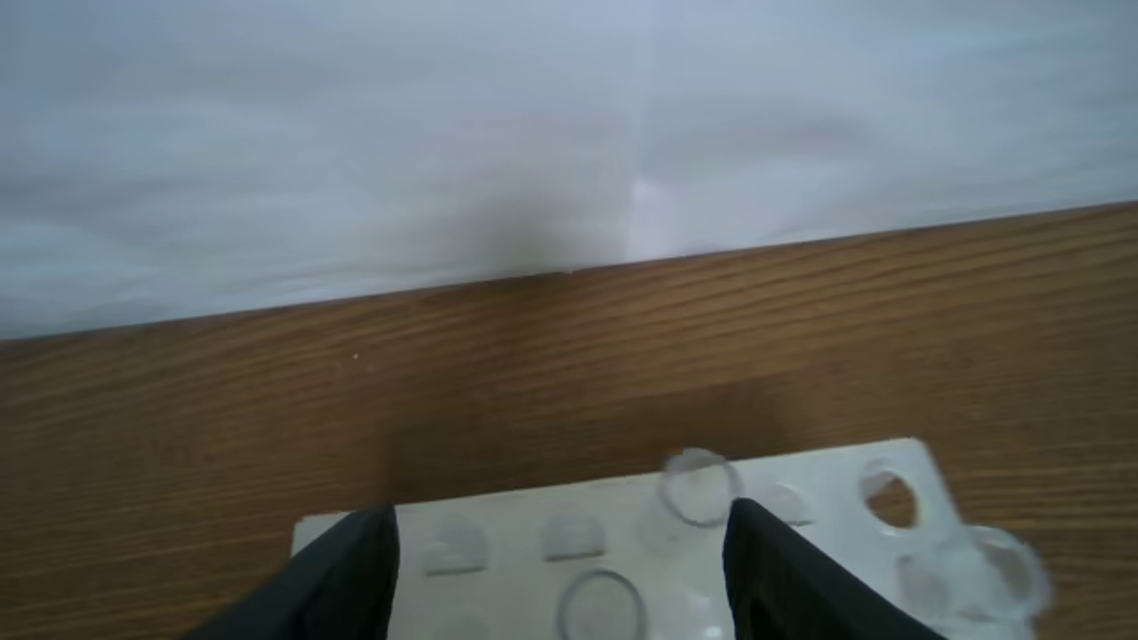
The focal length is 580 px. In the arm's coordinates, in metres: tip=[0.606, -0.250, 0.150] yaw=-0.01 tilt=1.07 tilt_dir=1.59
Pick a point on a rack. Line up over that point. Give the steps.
Rack: at (623, 541)
Spot straight below the gripper: (572, 601)
Error right in the picture ~ 0.014 m
Error up in the picture ~ 0.015 m
Picture right, in the arm's axes = (cos(yaw), sin(yaw)) = (cos(-0.01), sin(-0.01)) = (1.000, -0.010)
Picture up, in the arm's axes = (-sin(yaw), cos(yaw)) = (0.010, 1.000)
Move = error right * picture right + error up * picture up = 0.014 * (1.000, -0.010) + 0.015 * (0.010, 1.000) = (0.014, 0.015) m
New position = tip + move = (0.606, -0.250) + (0.014, 0.015) = (0.620, -0.235) m
Length of the move = sqrt(0.014**2 + 0.015**2) = 0.021 m
Lined up before moving (within 0.02 m)? 0.021 >= 0.02, so no
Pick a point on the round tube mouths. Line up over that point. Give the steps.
Round tube mouths: at (697, 484)
Spot straight below the gripper: (572, 601)
Error right in the picture ~ 0.036 m
Error up in the picture ~ 0.031 m
Picture right, in the arm's axes = (cos(yaw), sin(yaw)) = (cos(-0.01), sin(-0.01)) = (1.000, -0.010)
Picture up, in the arm's axes = (-sin(yaw), cos(yaw)) = (0.010, 1.000)
Move = error right * picture right + error up * picture up = 0.036 * (1.000, -0.010) + 0.031 * (0.010, 1.000) = (0.036, 0.031) m
New position = tip + move = (0.606, -0.250) + (0.036, 0.031) = (0.642, -0.219) m
Length of the move = sqrt(0.036**2 + 0.031**2) = 0.048 m
Lined up before moving (within 0.02 m)? 0.048 >= 0.02, so no
